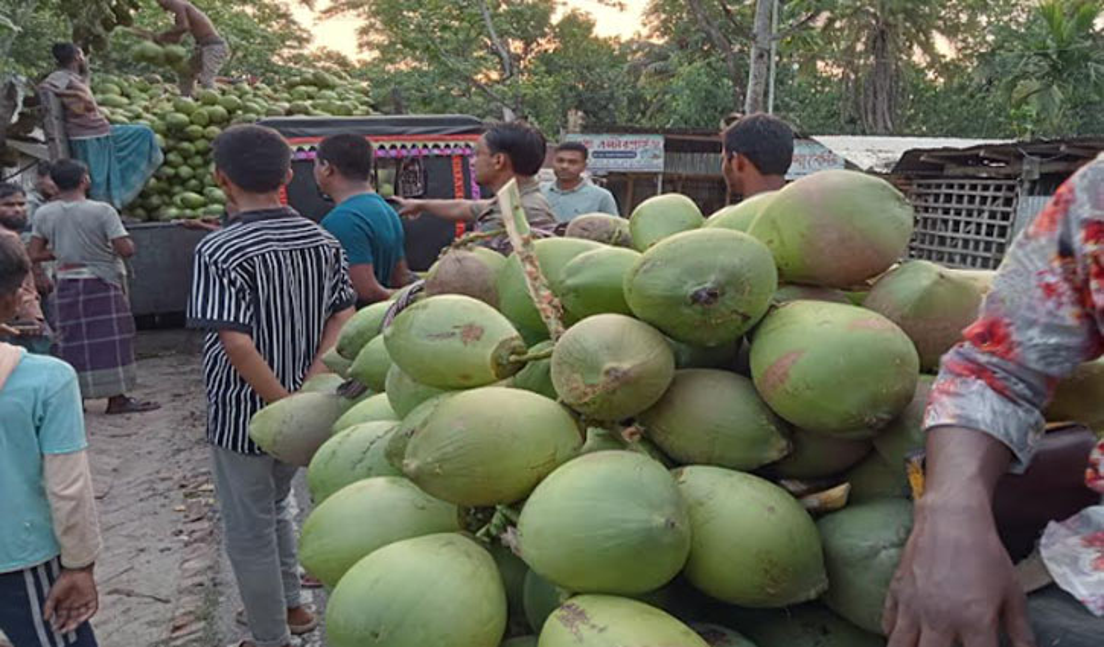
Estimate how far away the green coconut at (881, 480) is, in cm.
113.4
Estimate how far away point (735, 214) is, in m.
1.462
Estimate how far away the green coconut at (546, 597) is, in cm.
112.2
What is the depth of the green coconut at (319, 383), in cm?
196.1
